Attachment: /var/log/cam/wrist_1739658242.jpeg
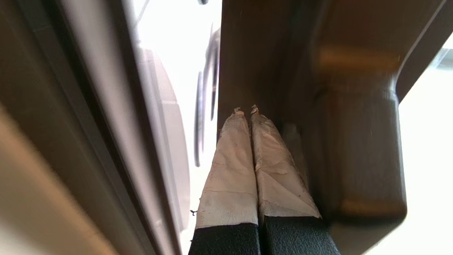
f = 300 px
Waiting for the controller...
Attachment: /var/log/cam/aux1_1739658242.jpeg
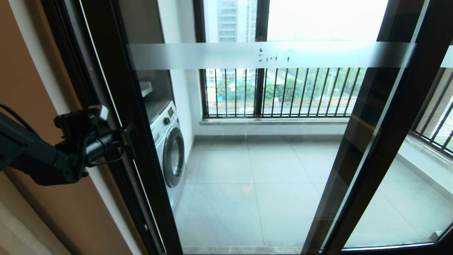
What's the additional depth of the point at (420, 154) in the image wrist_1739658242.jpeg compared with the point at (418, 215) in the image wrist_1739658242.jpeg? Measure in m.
0.22m.

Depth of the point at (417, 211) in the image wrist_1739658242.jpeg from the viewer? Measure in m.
1.43m.

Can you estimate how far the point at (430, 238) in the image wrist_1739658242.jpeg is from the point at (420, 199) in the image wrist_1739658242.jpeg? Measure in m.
0.20m.

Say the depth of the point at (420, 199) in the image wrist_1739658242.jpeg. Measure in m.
1.47m.

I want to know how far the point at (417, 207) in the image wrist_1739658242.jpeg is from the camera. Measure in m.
1.44m.

